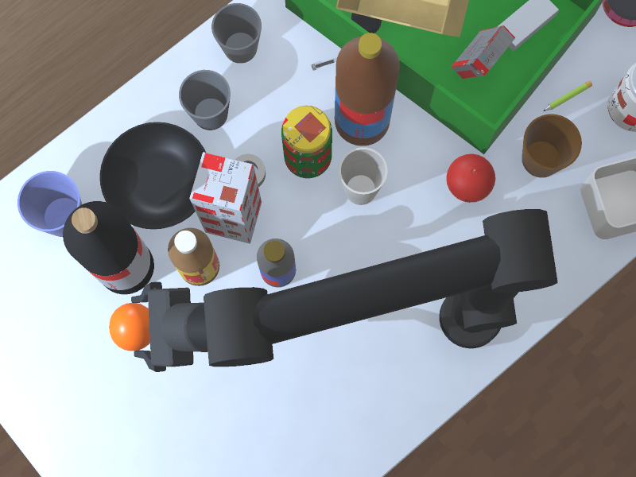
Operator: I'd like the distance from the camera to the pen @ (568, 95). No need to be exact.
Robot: It's 6 ft away.
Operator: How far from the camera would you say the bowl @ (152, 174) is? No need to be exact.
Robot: About 6 ft.
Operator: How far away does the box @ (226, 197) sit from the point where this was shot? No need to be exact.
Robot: Roughly 5 ft from the viewpoint.
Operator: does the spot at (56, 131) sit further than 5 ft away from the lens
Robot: Yes
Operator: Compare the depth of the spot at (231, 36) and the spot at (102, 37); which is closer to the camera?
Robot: Going with the spot at (231, 36).
